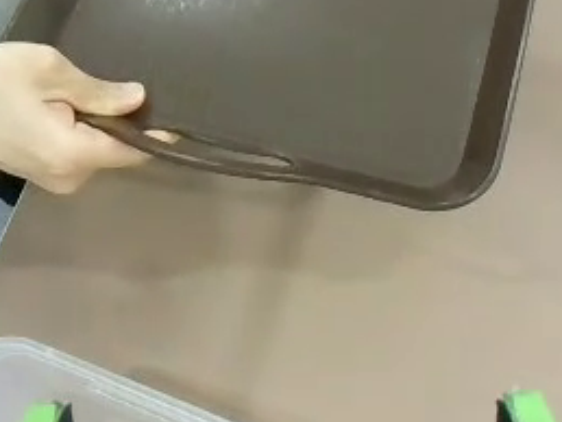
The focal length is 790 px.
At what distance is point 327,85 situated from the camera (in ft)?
1.525

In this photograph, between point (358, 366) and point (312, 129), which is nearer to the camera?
point (312, 129)

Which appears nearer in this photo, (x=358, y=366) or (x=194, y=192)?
(x=358, y=366)

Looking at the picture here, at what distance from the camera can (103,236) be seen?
1.995 ft

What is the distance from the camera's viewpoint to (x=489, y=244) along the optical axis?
23.06 inches

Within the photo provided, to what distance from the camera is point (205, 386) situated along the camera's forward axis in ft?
1.833

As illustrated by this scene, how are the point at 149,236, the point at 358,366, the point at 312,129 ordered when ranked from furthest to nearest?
1. the point at 149,236
2. the point at 358,366
3. the point at 312,129

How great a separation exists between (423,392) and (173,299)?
0.647 ft

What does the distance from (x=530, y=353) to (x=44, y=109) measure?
0.376 meters

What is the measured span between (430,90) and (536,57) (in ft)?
0.792

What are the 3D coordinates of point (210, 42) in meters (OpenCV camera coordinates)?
(-0.045, -0.107, 0.490)

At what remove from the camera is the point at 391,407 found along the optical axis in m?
0.545

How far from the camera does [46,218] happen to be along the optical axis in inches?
24.27

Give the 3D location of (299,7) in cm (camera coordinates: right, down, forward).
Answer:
(1.2, -12.9, 48.7)

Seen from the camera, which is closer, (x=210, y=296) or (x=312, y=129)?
(x=312, y=129)

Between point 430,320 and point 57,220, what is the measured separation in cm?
30.1

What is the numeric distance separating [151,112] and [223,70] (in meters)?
0.052

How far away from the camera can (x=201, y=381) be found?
56.1cm

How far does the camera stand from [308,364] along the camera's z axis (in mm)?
561

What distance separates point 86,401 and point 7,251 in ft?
0.461

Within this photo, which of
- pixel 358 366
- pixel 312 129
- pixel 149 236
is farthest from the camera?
pixel 149 236

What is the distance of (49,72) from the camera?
0.433 m

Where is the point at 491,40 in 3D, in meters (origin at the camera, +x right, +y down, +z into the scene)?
(0.127, -0.102, 0.455)
